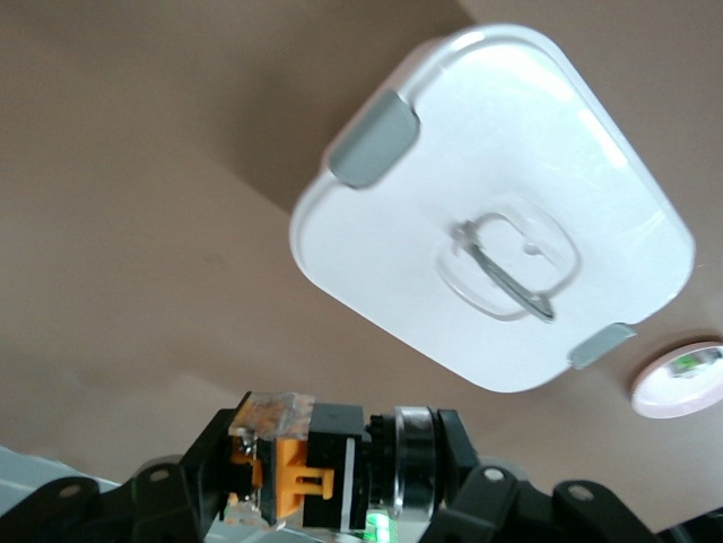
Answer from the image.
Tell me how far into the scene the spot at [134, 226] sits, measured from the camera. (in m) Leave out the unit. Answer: 0.47
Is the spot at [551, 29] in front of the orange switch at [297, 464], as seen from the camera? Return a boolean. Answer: false
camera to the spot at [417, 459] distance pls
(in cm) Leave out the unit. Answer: 13
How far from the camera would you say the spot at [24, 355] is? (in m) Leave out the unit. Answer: 0.57
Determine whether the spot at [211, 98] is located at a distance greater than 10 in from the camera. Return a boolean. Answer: true
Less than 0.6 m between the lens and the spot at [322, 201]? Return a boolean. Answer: true
